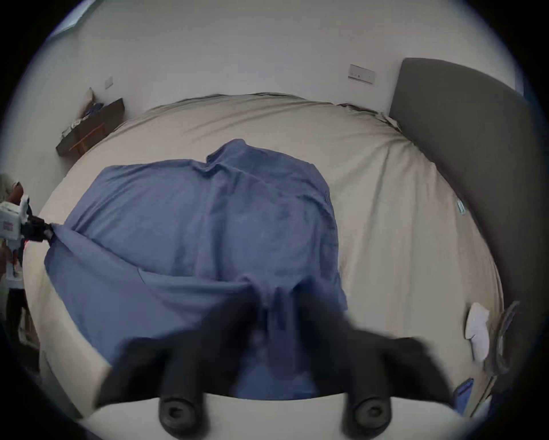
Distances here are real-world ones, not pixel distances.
pixel (273, 124) distance from pixel (132, 241):
48 centimetres.
pixel (265, 237) observed depth:
20 centimetres.
depth to pixel (358, 144):
41 centimetres.
farther one between pixel (346, 261) and pixel (288, 102):
Pixel (288, 102).
pixel (273, 124) depth (from camera):
46 centimetres.
pixel (132, 241) distance from lens:
18 centimetres.
pixel (156, 119) camera depth:
62 centimetres.
